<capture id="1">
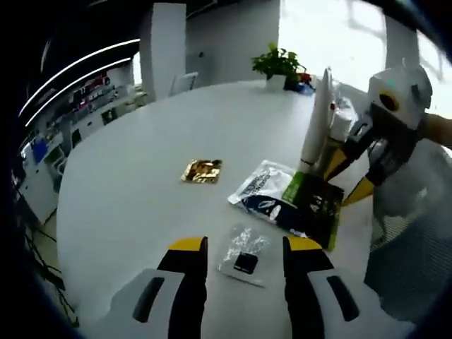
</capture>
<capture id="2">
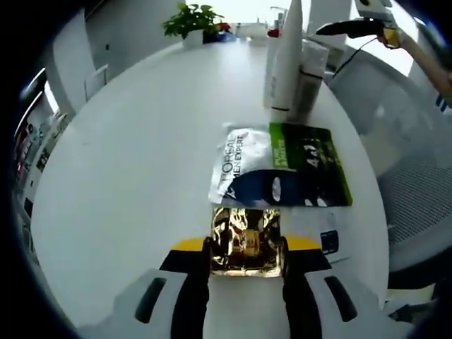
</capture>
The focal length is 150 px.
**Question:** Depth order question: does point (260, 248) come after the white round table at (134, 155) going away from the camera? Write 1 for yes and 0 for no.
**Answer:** 0

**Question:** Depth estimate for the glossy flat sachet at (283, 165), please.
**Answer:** 16.1 centimetres

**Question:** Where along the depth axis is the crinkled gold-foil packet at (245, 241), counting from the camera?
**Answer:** 12.0 centimetres

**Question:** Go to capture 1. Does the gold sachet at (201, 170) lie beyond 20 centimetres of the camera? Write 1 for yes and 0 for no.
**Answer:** 1

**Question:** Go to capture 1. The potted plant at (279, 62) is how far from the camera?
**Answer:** 80.5 centimetres

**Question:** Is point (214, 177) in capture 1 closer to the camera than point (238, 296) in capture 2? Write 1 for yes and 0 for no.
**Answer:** 0

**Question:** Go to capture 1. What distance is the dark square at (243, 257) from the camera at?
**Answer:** 14.8 centimetres

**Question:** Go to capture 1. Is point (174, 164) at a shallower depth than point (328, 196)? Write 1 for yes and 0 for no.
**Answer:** 0

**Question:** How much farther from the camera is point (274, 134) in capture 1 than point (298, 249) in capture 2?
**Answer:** 29.4 centimetres

